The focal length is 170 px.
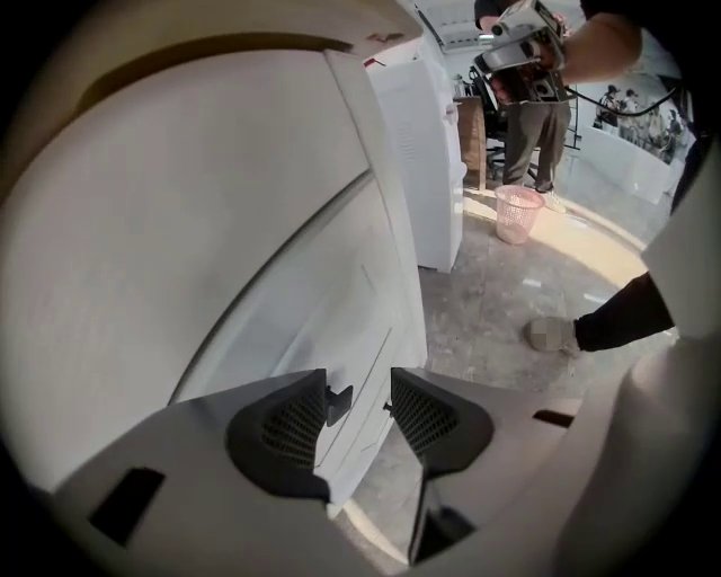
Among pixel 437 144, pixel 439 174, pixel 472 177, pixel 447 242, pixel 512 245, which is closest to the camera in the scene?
pixel 437 144

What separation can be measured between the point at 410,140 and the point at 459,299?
0.654 metres

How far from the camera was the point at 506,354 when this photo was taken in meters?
0.491

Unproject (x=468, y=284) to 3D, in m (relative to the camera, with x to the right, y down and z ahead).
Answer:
(0.520, -0.017, 0.720)

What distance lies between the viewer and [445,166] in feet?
1.439

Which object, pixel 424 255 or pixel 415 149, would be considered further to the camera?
pixel 424 255

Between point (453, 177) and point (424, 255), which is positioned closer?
point (453, 177)

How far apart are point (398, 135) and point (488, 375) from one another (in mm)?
873

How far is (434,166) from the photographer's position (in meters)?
0.457

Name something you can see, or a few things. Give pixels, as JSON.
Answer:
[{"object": "white vanity cabinet", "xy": [260, 214]}]

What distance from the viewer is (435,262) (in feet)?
2.564

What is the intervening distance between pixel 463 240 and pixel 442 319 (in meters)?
0.535

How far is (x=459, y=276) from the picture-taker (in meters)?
0.761

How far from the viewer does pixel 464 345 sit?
1.891 ft

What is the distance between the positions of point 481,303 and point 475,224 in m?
0.593

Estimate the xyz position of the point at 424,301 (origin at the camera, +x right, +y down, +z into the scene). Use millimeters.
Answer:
(305, 62, 752)

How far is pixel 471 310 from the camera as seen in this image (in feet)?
2.114

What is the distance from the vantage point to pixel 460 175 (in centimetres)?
57.2
